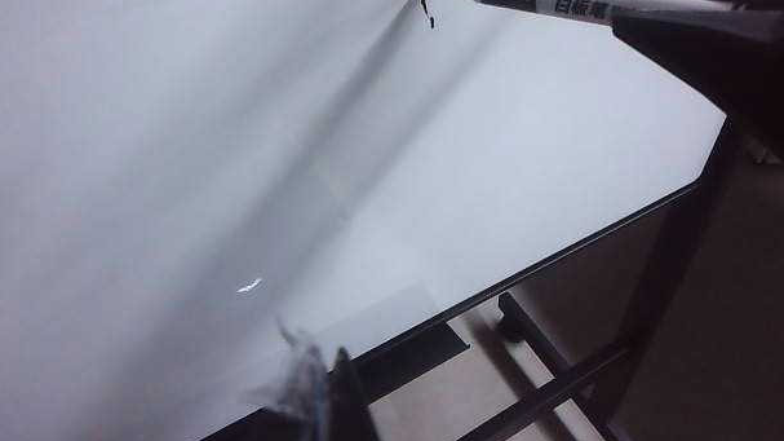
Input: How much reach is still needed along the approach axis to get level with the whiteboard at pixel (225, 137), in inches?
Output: 7.3 inches.
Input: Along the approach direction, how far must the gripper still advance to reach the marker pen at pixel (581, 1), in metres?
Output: 0.166 metres.
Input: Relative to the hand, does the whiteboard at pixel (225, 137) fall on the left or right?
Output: Left.
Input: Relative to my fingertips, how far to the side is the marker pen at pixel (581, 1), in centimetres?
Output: Right 8.7 centimetres.
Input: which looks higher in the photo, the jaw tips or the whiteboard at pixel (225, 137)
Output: The whiteboard at pixel (225, 137).
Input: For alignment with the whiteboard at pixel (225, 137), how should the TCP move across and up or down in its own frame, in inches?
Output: Left 2.7 inches, down 2.4 inches.
